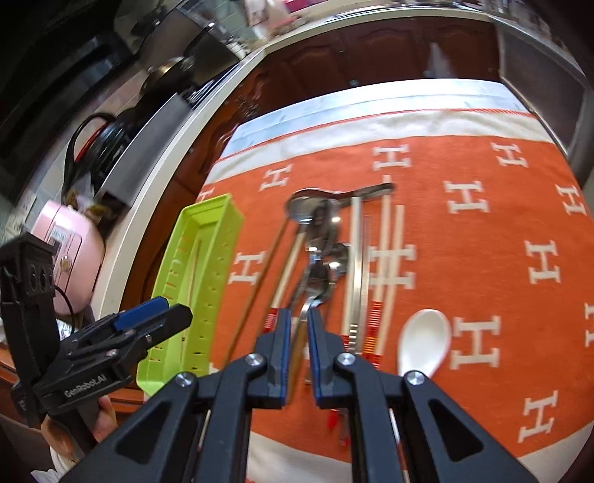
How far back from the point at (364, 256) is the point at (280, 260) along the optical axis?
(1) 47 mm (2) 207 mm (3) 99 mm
1
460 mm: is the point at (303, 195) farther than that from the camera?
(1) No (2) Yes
1
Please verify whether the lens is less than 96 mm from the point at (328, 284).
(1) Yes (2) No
2
